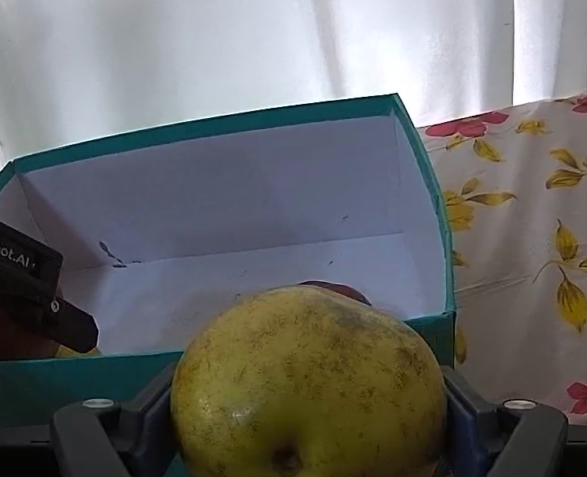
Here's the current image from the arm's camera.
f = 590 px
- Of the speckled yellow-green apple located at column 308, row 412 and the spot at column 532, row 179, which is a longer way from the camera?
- the spot at column 532, row 179
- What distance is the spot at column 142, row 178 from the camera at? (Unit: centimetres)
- about 40.4 centimetres
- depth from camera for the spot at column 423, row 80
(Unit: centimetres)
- about 53.0 centimetres
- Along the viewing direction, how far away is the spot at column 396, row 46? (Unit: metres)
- about 0.505 metres
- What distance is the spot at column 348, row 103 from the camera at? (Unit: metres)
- about 0.365 metres
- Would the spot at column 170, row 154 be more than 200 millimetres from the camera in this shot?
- yes
